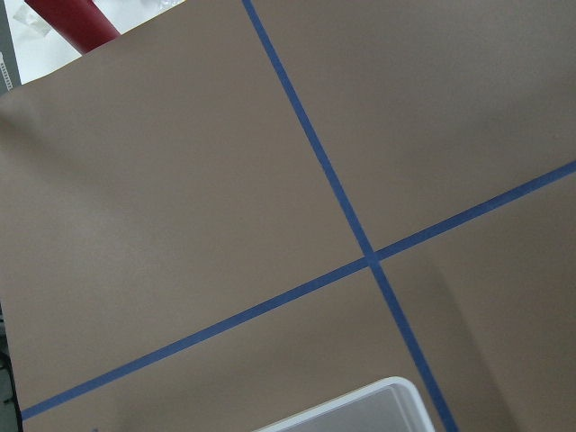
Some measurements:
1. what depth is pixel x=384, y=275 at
39.4 centimeters.
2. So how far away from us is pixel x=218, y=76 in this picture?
49.1 centimeters.
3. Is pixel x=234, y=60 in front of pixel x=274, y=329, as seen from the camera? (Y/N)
N.
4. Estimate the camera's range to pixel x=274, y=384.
38.8 centimeters.
